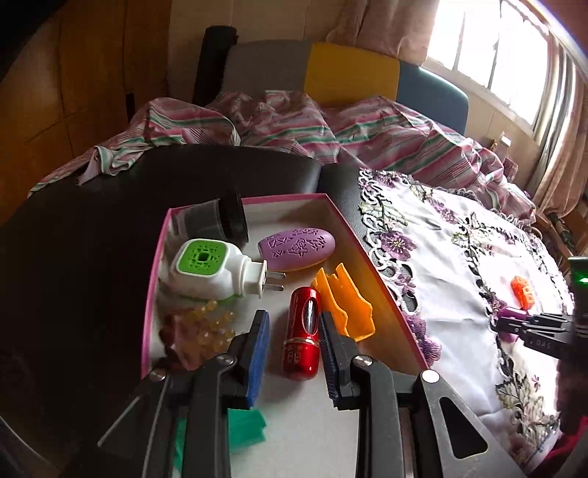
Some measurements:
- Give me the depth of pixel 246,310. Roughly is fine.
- Around 18 cm.
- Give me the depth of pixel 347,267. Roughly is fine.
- Around 22 cm.
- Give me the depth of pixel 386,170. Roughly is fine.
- Around 57 cm.
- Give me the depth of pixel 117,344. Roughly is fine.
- Around 15 cm.
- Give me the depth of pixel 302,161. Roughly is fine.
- Around 41 cm.
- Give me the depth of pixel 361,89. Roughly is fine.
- Around 69 cm.
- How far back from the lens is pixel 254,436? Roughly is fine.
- Looks like 9 cm.
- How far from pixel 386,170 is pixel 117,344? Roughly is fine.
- The distance is about 68 cm.
